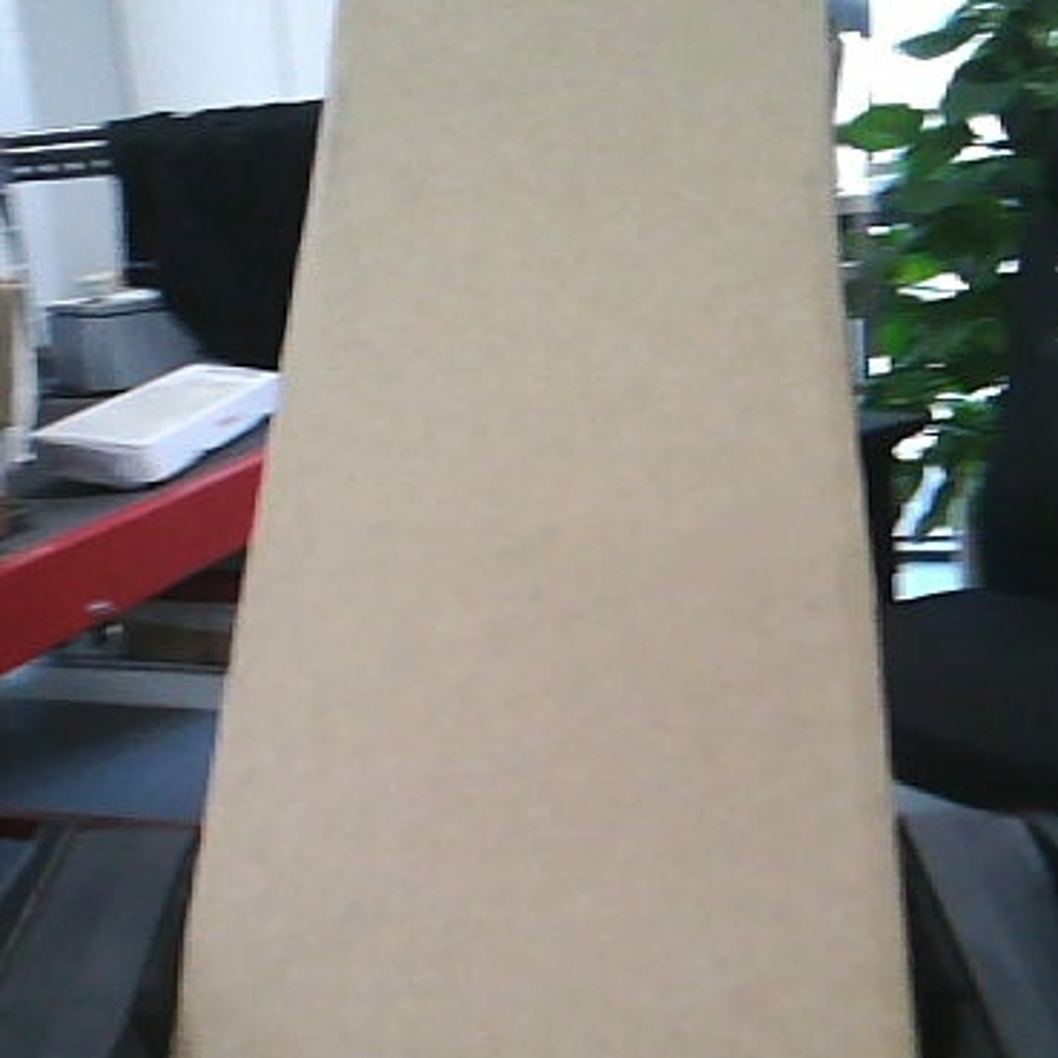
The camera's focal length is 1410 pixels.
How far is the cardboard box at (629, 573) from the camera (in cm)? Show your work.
Physical size ≈ 4.3 cm
Edge pixels: (248, 573), (870, 573)
Apparent size = 870 - 248 = 622 px
Depth = focal length × physical size / apparent size = 1410 × 4.3 / 622 = 9.7 cm
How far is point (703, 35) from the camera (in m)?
0.109
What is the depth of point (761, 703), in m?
0.092
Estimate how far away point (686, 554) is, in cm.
9.5
